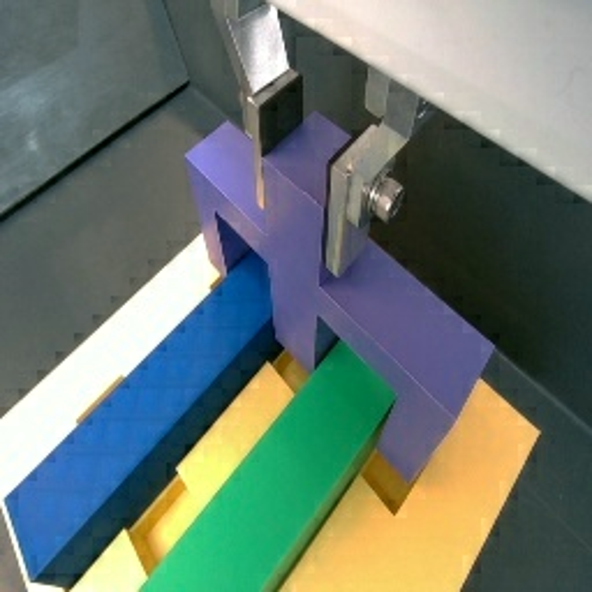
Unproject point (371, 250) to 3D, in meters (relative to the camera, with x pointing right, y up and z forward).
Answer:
(0.037, 0.015, 0.163)

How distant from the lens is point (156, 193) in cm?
38.0

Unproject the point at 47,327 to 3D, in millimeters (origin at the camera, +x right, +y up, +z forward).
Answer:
(-213, -21, 315)

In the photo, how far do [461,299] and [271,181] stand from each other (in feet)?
0.66

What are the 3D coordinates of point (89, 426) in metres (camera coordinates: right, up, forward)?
(-0.103, -0.051, 0.185)

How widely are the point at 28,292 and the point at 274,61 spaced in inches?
12.54

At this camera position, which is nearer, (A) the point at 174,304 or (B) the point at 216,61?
(A) the point at 174,304

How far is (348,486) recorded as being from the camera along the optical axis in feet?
0.63

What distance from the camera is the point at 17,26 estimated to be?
15.22 inches

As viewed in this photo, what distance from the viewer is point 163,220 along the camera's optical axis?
0.36 m

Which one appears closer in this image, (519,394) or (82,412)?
(82,412)

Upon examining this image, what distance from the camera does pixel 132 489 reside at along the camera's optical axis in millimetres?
180

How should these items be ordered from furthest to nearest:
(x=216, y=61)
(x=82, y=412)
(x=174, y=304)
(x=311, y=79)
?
(x=216, y=61) → (x=311, y=79) → (x=174, y=304) → (x=82, y=412)

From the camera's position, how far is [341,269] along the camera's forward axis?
139 millimetres

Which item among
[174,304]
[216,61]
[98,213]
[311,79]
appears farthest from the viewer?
[216,61]

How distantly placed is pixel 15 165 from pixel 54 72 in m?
0.09

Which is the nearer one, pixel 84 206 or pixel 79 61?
pixel 84 206

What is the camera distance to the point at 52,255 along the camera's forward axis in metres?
0.35

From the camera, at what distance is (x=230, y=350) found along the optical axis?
19.8 centimetres

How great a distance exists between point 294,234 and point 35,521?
0.510 ft

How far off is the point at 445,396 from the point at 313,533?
0.288 feet

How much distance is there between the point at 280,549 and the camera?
155mm

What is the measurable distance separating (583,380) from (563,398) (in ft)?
0.06
